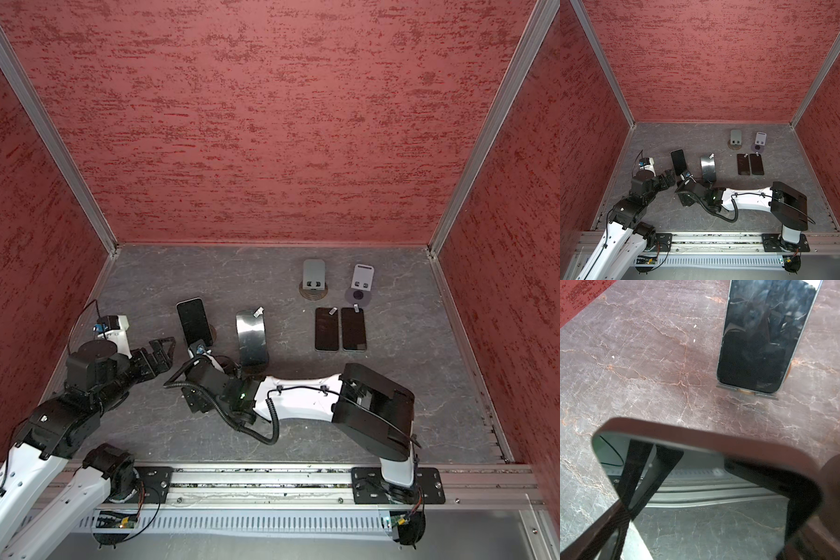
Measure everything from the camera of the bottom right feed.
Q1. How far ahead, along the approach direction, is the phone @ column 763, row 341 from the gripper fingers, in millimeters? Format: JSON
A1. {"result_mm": 104}

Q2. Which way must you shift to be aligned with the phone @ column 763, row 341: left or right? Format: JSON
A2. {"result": "right"}

